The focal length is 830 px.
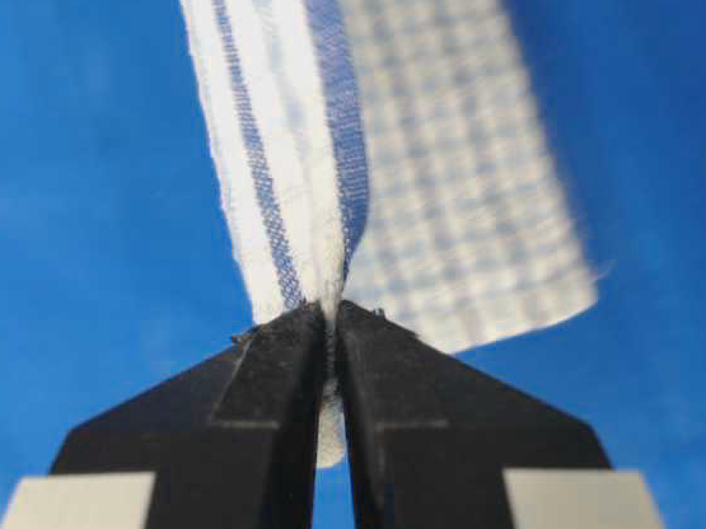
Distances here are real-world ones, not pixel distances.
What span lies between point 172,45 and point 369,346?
24.7cm

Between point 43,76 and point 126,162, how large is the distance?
0.149 feet

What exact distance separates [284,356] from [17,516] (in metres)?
0.047

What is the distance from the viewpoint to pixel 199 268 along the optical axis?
322 millimetres

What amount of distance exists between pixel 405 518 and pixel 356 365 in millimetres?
38

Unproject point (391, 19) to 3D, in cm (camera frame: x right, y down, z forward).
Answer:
(1.6, -10.2, 34.9)

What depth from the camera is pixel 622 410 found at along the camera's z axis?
1.155 ft

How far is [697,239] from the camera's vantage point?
36.9 cm

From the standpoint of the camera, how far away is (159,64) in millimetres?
329

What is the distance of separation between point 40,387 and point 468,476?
10.28 inches

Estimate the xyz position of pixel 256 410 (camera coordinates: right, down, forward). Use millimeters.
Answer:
(-11, 16, 91)

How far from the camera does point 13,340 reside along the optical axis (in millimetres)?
305

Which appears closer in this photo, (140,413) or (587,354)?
(140,413)

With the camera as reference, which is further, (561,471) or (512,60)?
(512,60)

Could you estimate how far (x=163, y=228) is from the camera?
1.054ft

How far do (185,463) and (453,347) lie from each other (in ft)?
0.873

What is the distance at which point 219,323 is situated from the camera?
0.321 metres

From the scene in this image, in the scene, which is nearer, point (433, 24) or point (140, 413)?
point (140, 413)

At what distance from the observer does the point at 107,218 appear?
0.318 m

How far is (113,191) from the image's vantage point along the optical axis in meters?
0.319

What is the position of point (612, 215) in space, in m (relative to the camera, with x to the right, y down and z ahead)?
(0.112, -0.021, 0.361)
